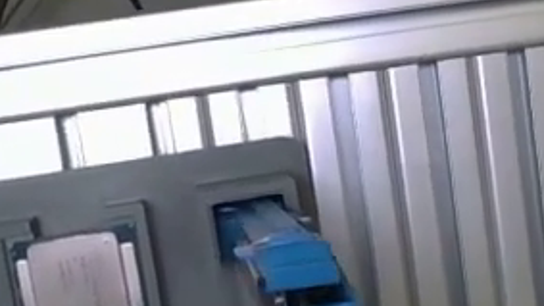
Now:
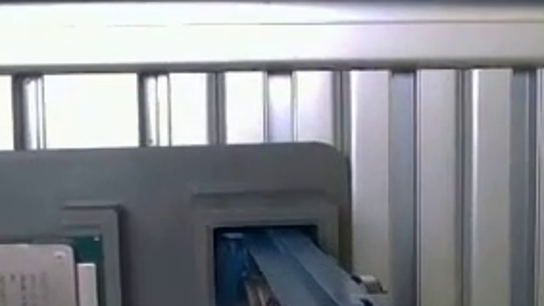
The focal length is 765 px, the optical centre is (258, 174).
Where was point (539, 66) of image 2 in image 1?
[439, 59]
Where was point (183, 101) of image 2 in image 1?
[180, 119]
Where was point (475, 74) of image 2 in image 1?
[391, 71]
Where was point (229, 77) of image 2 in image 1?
[211, 98]
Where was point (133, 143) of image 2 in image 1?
[148, 154]
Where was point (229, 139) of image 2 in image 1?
[217, 142]
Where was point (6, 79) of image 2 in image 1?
[50, 120]
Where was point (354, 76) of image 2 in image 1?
[302, 84]
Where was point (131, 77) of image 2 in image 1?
[140, 107]
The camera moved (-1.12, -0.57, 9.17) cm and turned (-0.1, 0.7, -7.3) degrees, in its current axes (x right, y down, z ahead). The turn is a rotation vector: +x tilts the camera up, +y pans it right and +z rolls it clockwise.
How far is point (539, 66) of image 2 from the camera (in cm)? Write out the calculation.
Same point in image 1: (439, 59)
Lens distortion: small
Corrected for the turn = (439, 59) rotated by (0.1, -0.7, 7.3) degrees = (442, 81)
Disparity in x = 442 - 539 = -97 px
Pixels from centre = 442 - 258 = 184 px
Depth = (focal length · move right - pixels from centre · move ahead) / disparity = (765 · (-1.12) - 184 · 9.17) / (-97) = (-856.8 - 1687.28) / (-97) = -2544.08 / (-97) = 26.2 cm
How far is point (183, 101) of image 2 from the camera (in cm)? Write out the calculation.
Same point in image 1: (180, 119)
Lens distortion: small
Corrected for the turn = (180, 119) rotated by (0.1, -0.7, 7.3) degrees = (178, 108)
Disparity in y = 108 - 101 = 7 px, too small to triangulate
Depth ≈ 25.0 cm
